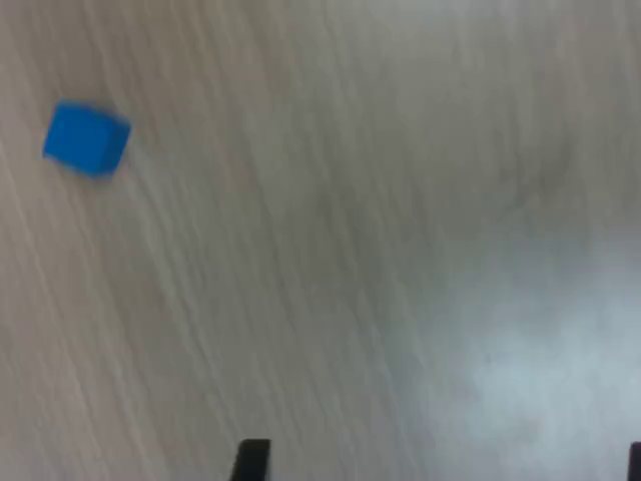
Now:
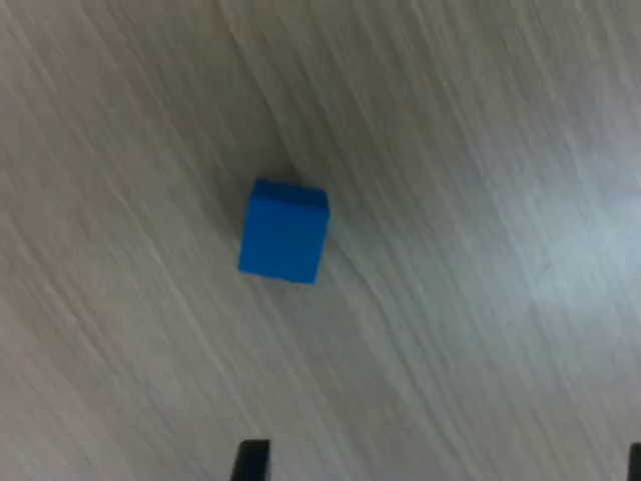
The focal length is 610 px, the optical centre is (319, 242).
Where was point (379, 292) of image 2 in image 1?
[162, 213]
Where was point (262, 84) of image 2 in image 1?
[99, 40]
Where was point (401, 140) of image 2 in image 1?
[191, 101]
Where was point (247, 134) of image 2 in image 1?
[83, 73]
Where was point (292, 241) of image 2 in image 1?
[84, 142]
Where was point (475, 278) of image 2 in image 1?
[234, 217]
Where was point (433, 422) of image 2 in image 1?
[191, 329]
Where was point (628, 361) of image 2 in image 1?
[342, 309]
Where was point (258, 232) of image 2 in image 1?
[61, 131]
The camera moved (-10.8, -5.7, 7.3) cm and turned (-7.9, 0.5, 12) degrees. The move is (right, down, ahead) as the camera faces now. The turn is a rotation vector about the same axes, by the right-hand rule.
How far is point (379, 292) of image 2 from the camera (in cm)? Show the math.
Same point in image 1: (162, 213)
Lens distortion: small
Without the rotation = (162, 213) rotated by (7.9, -0.5, -12) degrees = (143, 163)
Shift in x = 143 − 379 = -236 px
Pixels from centre = 143 − 319 = -176 px
Depth = (focal length × move right − pixels from centre × move ahead) / shift = (610 × (-10.8) − (-176) × 7.3) / (-236) = (-6588 − (-1284.8)) / (-236) = -5303.2 / (-236) = 22.5 cm
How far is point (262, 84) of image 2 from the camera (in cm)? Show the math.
Same point in image 1: (99, 40)
Lens distortion: small
Without the rotation = (99, 40) rotated by (7.9, -0.5, -12) degrees = (33, -4)
Shift in x = 33 − 262 = -229 px
Pixels from centre = 33 − 319 = -286 px
Depth = (focal length × move right − pixels from centre × move ahead) / shift = (610 × (-10.8) − (-286) × 7.3) / (-229) = (-6588 − (-2087.8)) / (-229) = -4500.2 / (-229) = 19.7 cm
